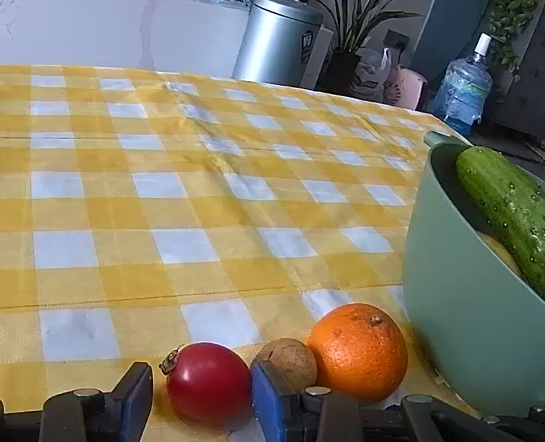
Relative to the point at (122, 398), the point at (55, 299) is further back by 7.7 cm.
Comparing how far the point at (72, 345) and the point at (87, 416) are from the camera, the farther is the point at (72, 345).
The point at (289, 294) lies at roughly 23.4 cm from the camera.
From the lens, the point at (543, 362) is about 15.6 cm away.
